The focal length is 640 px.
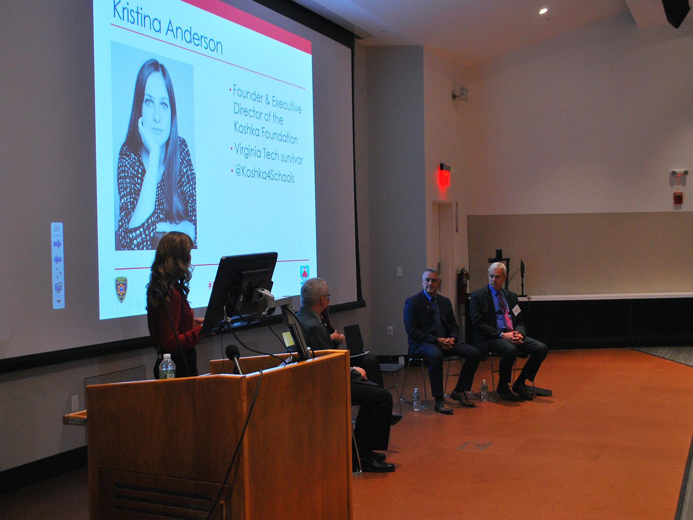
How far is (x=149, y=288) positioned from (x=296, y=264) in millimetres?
2908

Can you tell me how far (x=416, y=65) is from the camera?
8017 mm

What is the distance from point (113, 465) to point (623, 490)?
2.75 metres

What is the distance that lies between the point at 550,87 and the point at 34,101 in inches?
307

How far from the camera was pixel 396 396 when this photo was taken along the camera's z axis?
620 cm

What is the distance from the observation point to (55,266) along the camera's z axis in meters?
3.76

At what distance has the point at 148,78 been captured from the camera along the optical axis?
437cm

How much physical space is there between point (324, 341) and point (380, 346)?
13.9ft

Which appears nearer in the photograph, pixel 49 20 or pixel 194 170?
pixel 49 20

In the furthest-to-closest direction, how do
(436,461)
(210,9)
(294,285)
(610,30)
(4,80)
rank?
(610,30)
(294,285)
(210,9)
(436,461)
(4,80)

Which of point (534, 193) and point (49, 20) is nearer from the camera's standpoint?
point (49, 20)

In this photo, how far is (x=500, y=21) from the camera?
813cm

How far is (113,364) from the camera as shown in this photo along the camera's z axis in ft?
13.9

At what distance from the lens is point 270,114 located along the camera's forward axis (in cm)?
562

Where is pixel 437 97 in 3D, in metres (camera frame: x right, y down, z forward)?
(1.20, -2.14, 8.49)

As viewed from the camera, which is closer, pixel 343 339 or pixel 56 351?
pixel 56 351

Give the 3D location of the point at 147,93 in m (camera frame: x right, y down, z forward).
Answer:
(-1.35, -1.13, 4.37)

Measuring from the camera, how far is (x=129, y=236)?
4.22 metres

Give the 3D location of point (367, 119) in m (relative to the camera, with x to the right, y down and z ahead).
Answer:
(0.26, -1.77, 8.11)

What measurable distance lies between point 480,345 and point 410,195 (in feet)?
8.25

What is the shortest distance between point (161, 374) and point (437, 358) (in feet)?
10.5

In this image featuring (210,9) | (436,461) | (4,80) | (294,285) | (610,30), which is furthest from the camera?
(610,30)

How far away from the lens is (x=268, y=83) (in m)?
5.60
